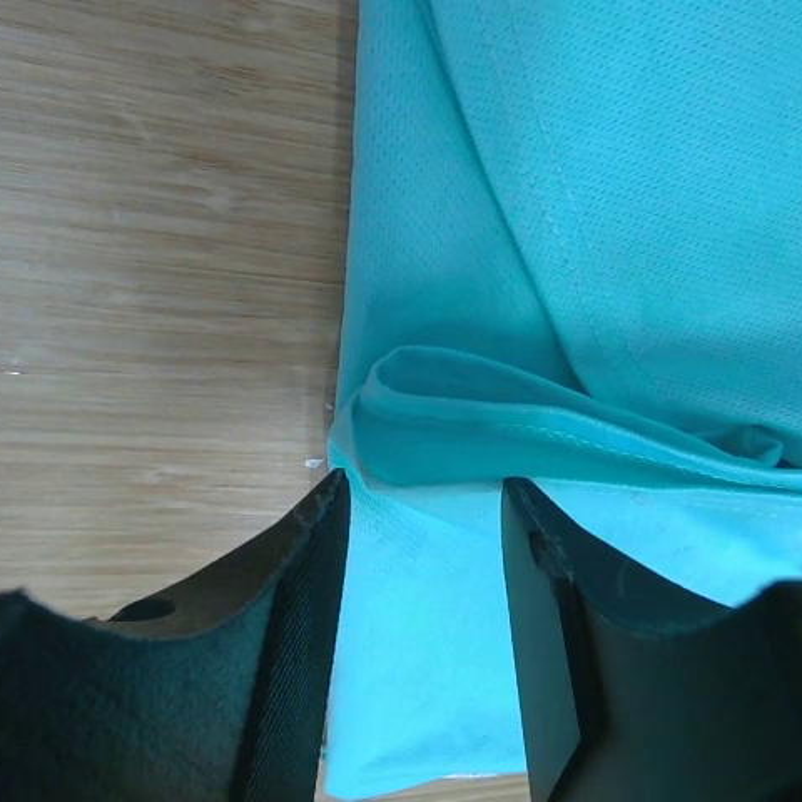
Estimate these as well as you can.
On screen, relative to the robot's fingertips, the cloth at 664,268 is higher.
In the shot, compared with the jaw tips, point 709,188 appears higher.
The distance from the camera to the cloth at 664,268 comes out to 6 in.
